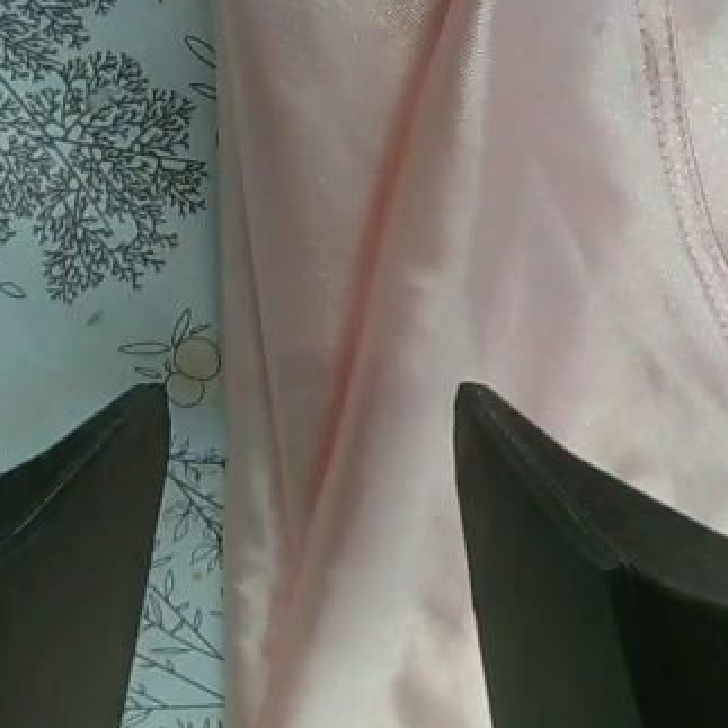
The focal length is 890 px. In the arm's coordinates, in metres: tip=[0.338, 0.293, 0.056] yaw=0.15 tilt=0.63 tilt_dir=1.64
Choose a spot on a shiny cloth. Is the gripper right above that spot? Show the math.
Shiny cloth: pixel (627, 125)
Spot straight below the gripper: (300, 346)
Gap right in the picture: about 0.064 m
Gap up in the picture: about 0.044 m
Picture right, in the arm's axes = (cos(yaw), sin(yaw)) = (cos(0.15), sin(0.15)) = (0.989, 0.149)
Picture up, in the arm's axes = (-sin(yaw), cos(yaw)) = (-0.149, 0.989)
Move = gap right * picture right + gap up * picture up = 0.064 * (0.989, 0.149) + 0.044 * (-0.149, 0.989) = (0.057, 0.053) m
Target = tip + move = (0.338, 0.293) + (0.057, 0.053) = (0.395, 0.346) m
Distance to move = sqrt(0.057^2 + 0.053^2) = 0.078 m
Lined up (within 0.02 m)? 0.078 >= 0.02, so no
